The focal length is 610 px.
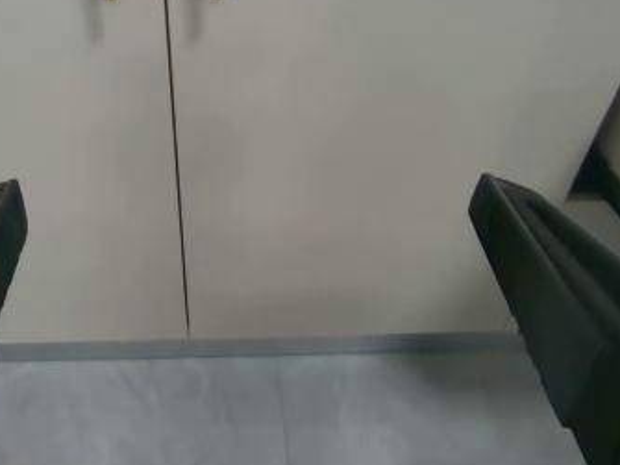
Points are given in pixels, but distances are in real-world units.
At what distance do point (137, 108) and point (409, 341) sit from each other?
54.9 centimetres

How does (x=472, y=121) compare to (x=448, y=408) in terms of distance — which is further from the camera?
(x=448, y=408)

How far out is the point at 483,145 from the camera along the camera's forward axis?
23.58 inches

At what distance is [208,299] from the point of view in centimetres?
68.4

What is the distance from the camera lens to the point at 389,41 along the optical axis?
0.512m

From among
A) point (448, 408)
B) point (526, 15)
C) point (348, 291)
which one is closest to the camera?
point (526, 15)

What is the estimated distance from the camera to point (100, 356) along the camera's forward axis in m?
0.827

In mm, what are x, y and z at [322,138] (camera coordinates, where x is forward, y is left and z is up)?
(565, -9, 87)

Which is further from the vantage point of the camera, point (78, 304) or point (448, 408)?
point (448, 408)

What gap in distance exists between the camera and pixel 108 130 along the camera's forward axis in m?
0.521

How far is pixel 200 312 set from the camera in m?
0.697

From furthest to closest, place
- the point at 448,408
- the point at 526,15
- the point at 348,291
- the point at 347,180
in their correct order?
the point at 448,408 → the point at 348,291 → the point at 347,180 → the point at 526,15

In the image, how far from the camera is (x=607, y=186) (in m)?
0.641

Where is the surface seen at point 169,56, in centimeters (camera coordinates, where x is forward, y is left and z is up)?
(48.6, 11.7, 14.5)

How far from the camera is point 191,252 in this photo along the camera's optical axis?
2.079 ft

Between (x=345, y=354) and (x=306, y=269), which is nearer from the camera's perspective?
(x=306, y=269)

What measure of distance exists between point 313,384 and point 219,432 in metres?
0.150

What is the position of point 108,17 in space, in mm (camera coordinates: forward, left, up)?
(454, 159, 169)

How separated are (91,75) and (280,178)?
0.201m

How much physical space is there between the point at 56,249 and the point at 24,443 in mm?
311

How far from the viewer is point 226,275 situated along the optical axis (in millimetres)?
665

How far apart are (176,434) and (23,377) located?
23.7cm

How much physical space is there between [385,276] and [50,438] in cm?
47.6
